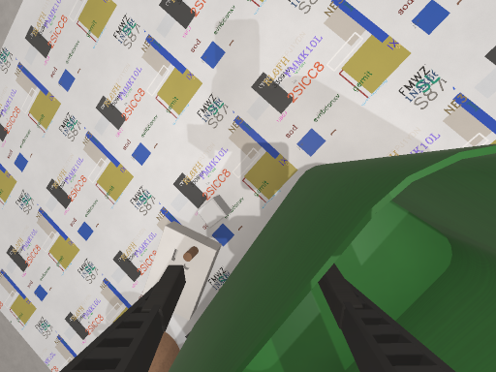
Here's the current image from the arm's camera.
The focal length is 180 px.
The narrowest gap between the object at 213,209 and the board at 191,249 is 2.4 cm.
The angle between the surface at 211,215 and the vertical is 90 degrees.
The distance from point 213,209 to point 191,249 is 5.4 cm.
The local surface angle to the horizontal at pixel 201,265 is 0 degrees.
